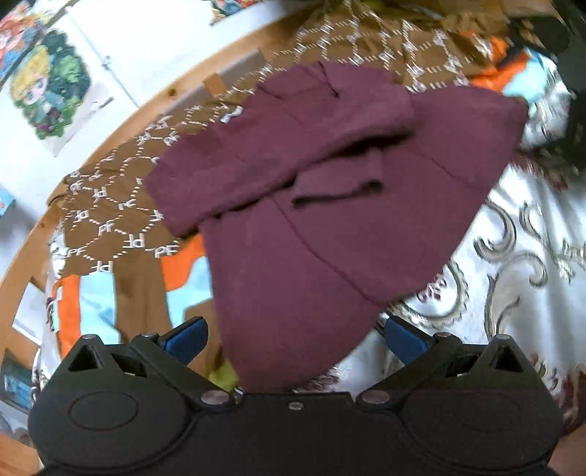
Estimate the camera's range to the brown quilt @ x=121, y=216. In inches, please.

15.5 in.

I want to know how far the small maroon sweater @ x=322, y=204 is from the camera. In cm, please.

24.5 cm.

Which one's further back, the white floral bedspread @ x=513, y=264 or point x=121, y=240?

Point x=121, y=240.

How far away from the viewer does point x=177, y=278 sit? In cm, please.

29.5 cm.

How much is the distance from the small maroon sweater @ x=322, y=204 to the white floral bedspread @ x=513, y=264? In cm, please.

17.2 cm.

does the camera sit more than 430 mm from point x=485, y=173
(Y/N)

N.

